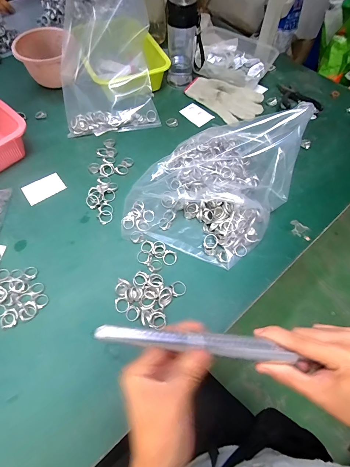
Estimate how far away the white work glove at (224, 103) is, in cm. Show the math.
Opposite edges: (184, 91), (262, 113)
True size ≈ 20.6 cm
Apparent size = √((262 − 184)² + (113 − 91)²) = 81 px
Focal length ≈ 270 px
Distance from the camera = focal length × true size / apparent size = 270 × 20.6 / 81 = 68.7 cm
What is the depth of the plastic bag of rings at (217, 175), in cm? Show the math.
Opposite edges: (275, 113), (226, 269)
True size ≈ 29.5 cm
Apparent size = √((275 − 226)² + (269 − 113)²) = 164 px
Distance from the camera = focal length × true size / apparent size = 270 × 29.5 / 164 = 48.6 cm
